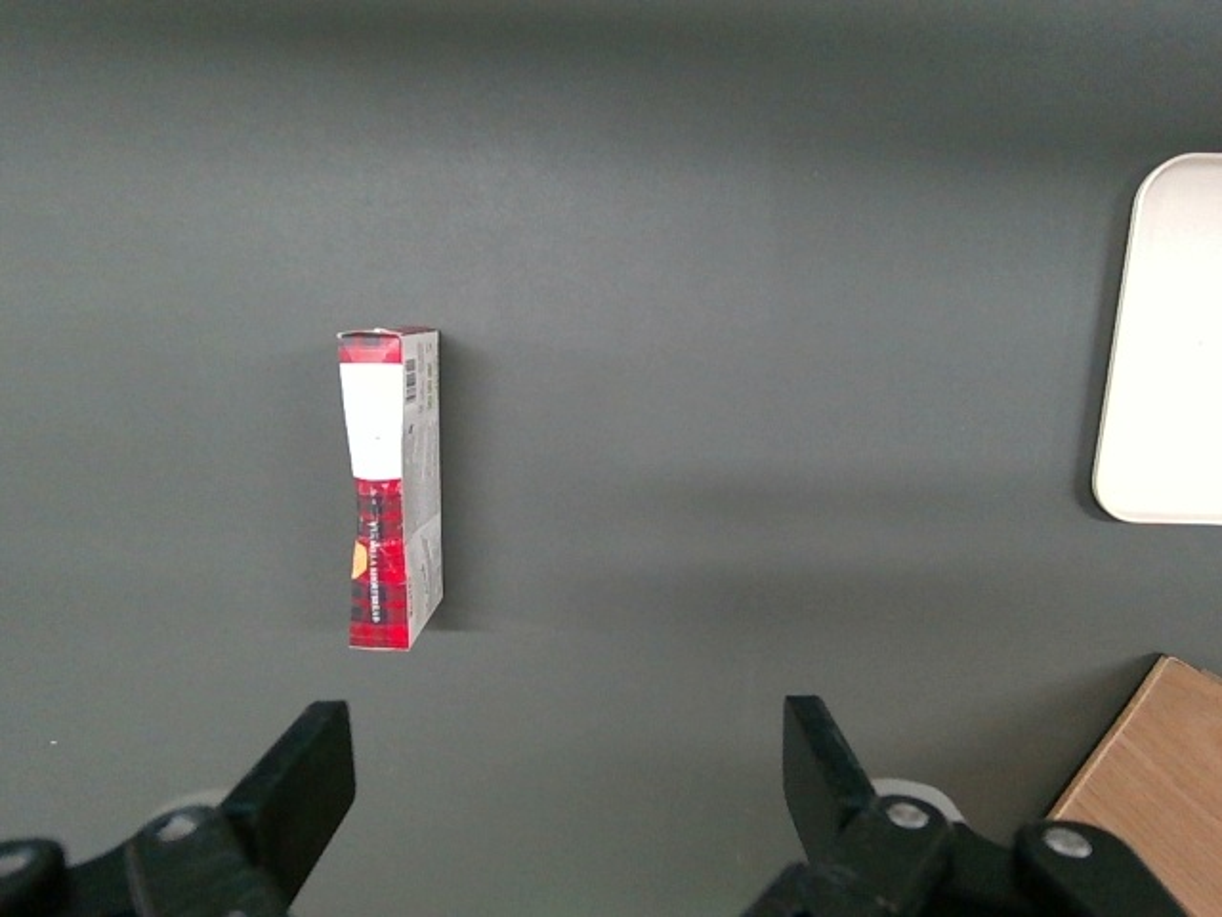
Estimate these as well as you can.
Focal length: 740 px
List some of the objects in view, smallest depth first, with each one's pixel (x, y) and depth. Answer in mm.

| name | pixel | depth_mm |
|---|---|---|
| red and white box | [390, 377] | 432 |
| brown wooden block | [1154, 782] | 538 |
| white tray | [1159, 447] | 543 |

